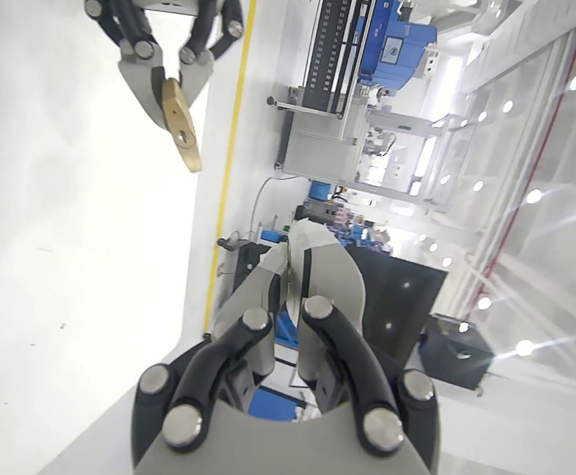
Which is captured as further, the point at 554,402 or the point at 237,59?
the point at 554,402

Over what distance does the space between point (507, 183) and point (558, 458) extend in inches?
132.92

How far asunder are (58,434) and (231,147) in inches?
75.86

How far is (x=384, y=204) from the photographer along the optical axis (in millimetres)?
4802

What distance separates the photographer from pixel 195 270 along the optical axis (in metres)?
1.973

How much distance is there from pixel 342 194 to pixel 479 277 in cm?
255.1

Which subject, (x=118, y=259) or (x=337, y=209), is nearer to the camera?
(x=118, y=259)

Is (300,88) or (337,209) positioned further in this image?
(337,209)

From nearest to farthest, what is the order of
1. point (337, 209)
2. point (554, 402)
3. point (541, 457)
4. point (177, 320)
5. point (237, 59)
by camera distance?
1. point (177, 320)
2. point (237, 59)
3. point (541, 457)
4. point (554, 402)
5. point (337, 209)

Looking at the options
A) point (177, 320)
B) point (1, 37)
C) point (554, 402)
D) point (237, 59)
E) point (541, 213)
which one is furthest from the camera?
point (541, 213)

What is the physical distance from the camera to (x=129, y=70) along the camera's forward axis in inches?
5.81

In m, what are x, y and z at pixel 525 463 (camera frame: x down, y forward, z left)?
(1.988, 2.210, -2.102)

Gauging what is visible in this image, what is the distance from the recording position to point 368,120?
10.082ft

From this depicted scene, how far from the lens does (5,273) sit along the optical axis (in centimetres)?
25.3

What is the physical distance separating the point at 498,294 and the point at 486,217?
124.6 cm

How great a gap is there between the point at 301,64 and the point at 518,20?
12.842ft

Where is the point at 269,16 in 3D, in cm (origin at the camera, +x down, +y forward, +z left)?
(-165.7, 201.5, 12.7)

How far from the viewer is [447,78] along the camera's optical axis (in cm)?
534.3

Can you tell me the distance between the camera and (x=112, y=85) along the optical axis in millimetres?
315

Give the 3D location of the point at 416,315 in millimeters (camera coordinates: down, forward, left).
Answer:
(581, 2044, -971)

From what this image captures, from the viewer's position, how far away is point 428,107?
215.36 inches

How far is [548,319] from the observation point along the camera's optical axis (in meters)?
3.112

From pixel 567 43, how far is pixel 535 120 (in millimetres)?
1008
